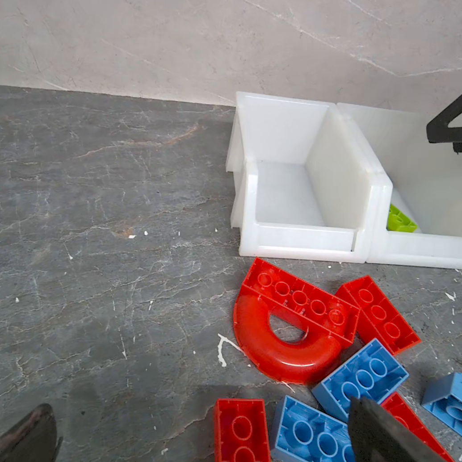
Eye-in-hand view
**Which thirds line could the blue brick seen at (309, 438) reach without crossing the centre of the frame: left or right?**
right

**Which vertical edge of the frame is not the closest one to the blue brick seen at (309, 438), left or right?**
left

